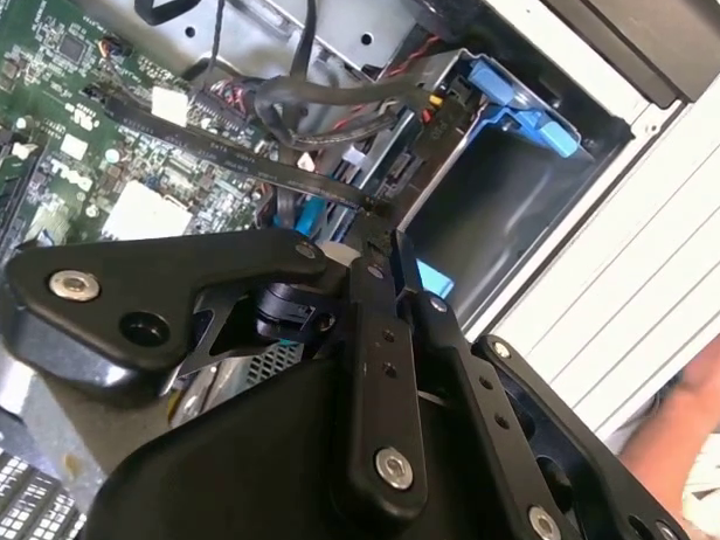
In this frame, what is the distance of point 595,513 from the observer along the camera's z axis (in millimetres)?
82

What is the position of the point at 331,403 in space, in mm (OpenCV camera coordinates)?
(-5, 23, 81)

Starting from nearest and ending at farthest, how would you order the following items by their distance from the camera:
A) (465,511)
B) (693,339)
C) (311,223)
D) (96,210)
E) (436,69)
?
(465,511) < (436,69) < (311,223) < (96,210) < (693,339)

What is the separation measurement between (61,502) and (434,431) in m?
0.35

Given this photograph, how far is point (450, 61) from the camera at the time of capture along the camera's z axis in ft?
0.52

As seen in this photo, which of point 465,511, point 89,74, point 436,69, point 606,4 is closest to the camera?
point 465,511

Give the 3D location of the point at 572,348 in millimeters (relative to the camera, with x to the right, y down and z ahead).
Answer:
(186, 69, 403)

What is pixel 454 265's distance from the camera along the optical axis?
0.23 meters

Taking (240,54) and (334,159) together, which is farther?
(240,54)

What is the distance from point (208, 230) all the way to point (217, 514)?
0.917 ft

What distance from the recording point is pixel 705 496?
598mm

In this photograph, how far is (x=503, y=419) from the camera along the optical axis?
0.274 ft

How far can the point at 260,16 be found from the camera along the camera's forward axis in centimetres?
27.8

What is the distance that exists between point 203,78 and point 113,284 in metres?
0.25

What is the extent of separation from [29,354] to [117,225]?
26.8 cm

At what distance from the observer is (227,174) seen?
11.90 inches

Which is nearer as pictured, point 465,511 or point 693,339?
point 465,511

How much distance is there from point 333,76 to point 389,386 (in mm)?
260

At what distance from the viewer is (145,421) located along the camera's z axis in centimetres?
6.7

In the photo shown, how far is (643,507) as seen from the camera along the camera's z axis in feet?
0.27

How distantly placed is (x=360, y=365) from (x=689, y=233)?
15.39 inches

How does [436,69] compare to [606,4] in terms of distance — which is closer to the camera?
[606,4]

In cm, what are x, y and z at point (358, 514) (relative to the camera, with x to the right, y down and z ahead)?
(0.0, 3.2, 6.0)
